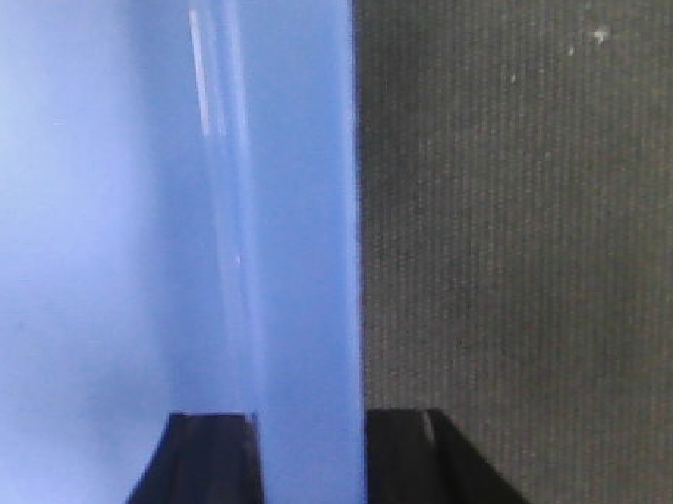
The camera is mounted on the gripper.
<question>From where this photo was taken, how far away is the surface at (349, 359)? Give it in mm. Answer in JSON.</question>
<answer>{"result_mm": 89}</answer>
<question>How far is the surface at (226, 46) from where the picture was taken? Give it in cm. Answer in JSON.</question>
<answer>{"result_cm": 7.9}</answer>
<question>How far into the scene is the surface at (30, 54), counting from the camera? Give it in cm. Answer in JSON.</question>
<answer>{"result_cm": 13.7}</answer>
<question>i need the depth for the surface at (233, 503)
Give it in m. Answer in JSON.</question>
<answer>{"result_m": 0.086}</answer>
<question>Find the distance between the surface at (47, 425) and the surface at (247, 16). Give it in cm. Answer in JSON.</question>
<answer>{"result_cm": 11.2}</answer>
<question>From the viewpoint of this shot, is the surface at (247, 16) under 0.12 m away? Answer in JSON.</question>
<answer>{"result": true}</answer>
